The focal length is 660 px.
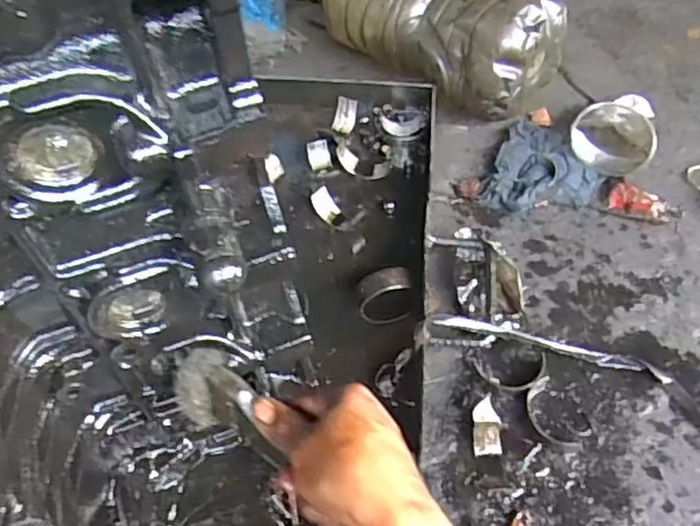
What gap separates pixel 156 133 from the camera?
0.974 ft

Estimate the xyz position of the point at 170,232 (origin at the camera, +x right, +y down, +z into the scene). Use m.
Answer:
(-0.102, -0.017, 0.374)

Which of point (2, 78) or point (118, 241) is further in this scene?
point (118, 241)

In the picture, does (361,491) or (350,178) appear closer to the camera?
(361,491)

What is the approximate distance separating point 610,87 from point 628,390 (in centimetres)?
49.1

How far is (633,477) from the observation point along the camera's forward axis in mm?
602

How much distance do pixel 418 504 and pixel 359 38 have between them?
0.712 meters

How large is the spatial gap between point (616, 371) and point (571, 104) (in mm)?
415

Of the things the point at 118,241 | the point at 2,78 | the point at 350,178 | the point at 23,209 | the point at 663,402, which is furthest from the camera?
the point at 350,178

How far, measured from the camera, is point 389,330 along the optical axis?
0.702 m

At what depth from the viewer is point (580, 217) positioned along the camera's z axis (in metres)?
0.792

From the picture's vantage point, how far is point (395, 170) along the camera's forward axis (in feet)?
2.730

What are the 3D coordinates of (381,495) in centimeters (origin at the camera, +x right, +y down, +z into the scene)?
(1.6, 11.8, 33.6)

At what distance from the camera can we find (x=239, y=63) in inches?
11.78

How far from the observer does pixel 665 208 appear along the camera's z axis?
780mm

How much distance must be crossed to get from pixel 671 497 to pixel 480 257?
29.3 cm

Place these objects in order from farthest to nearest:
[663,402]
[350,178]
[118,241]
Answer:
[350,178], [663,402], [118,241]

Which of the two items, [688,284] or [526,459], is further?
[688,284]

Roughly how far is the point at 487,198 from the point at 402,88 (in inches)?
8.33

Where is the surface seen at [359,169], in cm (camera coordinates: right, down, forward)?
(1.2, -11.8, 83.2)

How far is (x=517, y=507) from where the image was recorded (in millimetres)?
588

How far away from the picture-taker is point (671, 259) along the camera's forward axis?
0.753 m

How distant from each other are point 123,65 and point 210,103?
0.133 feet
